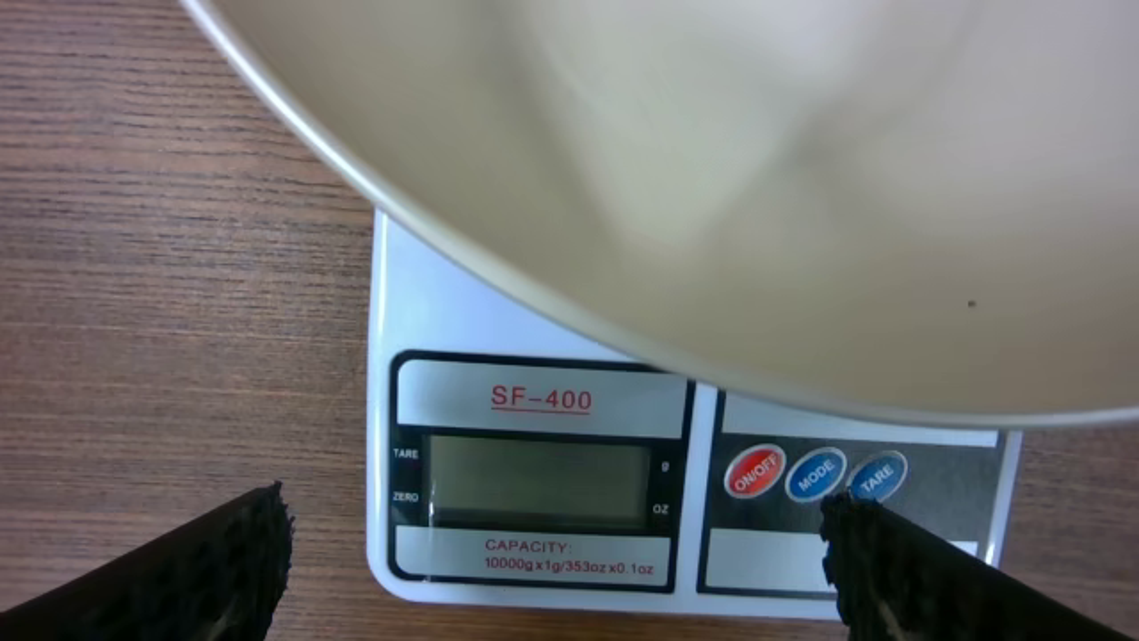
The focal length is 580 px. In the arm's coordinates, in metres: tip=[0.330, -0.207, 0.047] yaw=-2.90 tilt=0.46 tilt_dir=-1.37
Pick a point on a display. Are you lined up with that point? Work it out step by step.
Display: pixel (508, 481)
Where the gripper would land: (562, 470)
Offset right in the picture ≈ -0.012 m
Offset up in the picture ≈ -0.002 m
Picture right, in the arm's axes = (cos(yaw), sin(yaw)) = (cos(-2.90), sin(-2.90)) = (-0.971, -0.239)
Picture up, in the arm's axes = (-sin(yaw), cos(yaw)) = (0.239, -0.971)
Move = offset right * picture right + offset up * picture up = -0.012 * (-0.971, -0.239) + (-0.002) * (0.239, -0.971) = (0.011, 0.005) m
Goal = tip + move = (0.330, -0.207) + (0.011, 0.005) = (0.341, -0.202) m
Distance to move = sqrt(0.011^2 + 0.005^2) = 0.012 m
Lined up (within 0.02 m)? 0.012 < 0.02, so yes
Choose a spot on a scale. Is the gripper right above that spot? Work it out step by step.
Scale: pixel (591, 486)
Where the gripper would land: (562, 470)
Offset right in the picture ≈ 0.007 m
Offset up in the picture ≈ -0.004 m
Picture right, in the arm's axes = (cos(yaw), sin(yaw)) = (cos(-2.90), sin(-2.90)) = (-0.971, -0.239)
Picture up, in the arm's axes = (-sin(yaw), cos(yaw)) = (0.239, -0.971)
Move = offset right * picture right + offset up * picture up = 0.007 * (-0.971, -0.239) + (-0.004) * (0.239, -0.971) = (-0.008, 0.002) m
Goal = tip + move = (0.330, -0.207) + (-0.008, 0.002) = (0.322, -0.205) m
Distance to move = sqrt((-0.008)^2 + 0.002^2) = 0.008 m
Lined up (within 0.02 m)? 0.008 < 0.02, so yes
